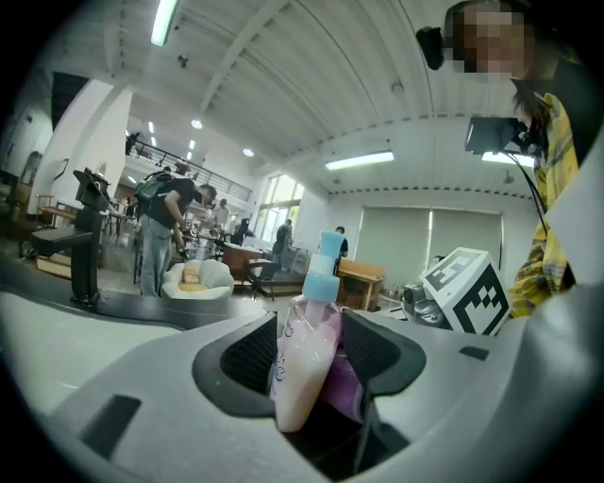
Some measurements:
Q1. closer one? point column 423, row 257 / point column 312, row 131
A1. point column 312, row 131

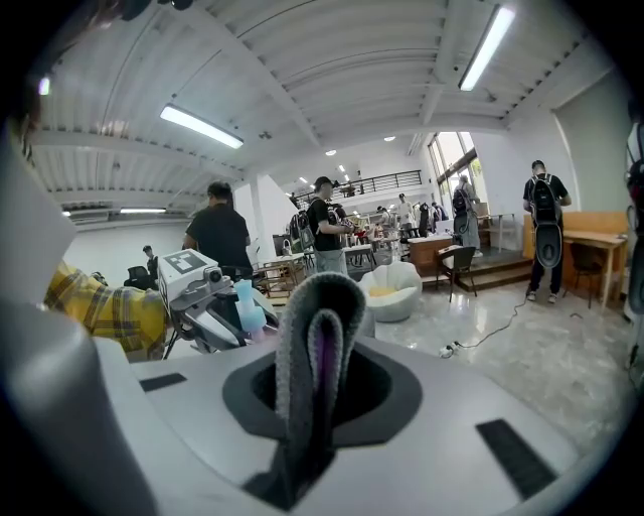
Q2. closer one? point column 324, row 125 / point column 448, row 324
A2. point column 448, row 324

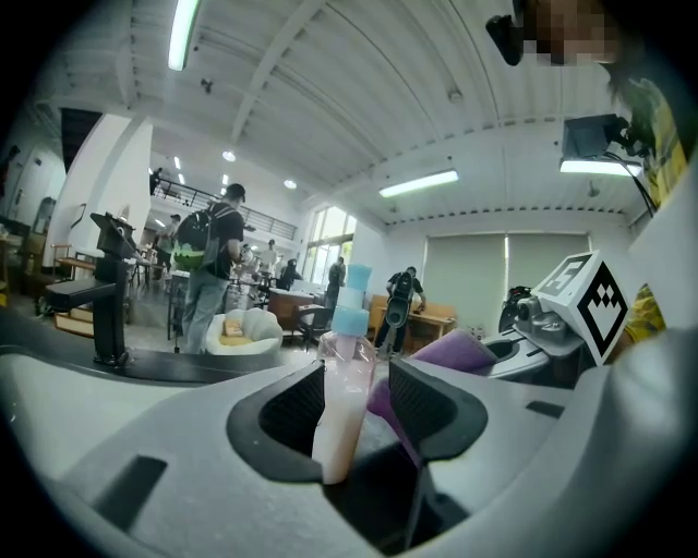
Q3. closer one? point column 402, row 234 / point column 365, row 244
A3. point column 402, row 234

